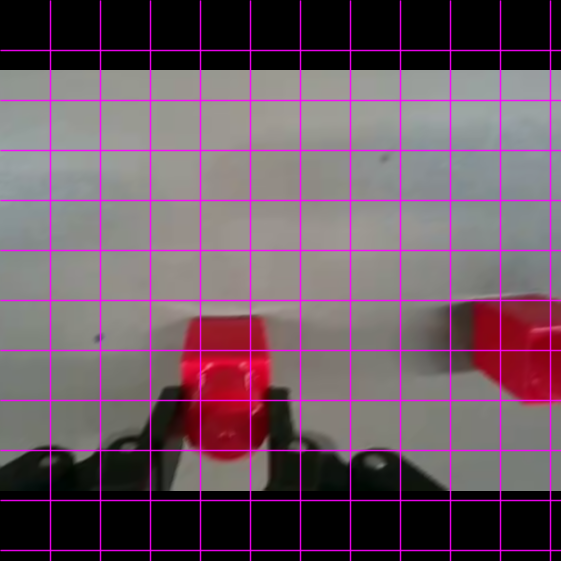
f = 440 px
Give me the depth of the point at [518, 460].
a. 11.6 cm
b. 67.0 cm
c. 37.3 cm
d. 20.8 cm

d

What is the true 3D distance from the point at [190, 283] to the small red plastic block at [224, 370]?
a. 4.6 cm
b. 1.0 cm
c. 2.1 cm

a

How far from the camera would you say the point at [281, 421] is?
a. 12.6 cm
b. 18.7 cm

a

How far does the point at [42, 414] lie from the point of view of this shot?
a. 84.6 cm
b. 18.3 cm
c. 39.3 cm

b

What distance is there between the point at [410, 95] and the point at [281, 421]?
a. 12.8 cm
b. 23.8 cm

a

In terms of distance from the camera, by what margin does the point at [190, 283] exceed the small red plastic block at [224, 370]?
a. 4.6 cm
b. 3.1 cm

b

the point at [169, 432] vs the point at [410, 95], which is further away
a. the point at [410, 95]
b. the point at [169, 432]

a

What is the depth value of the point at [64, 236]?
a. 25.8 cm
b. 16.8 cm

b

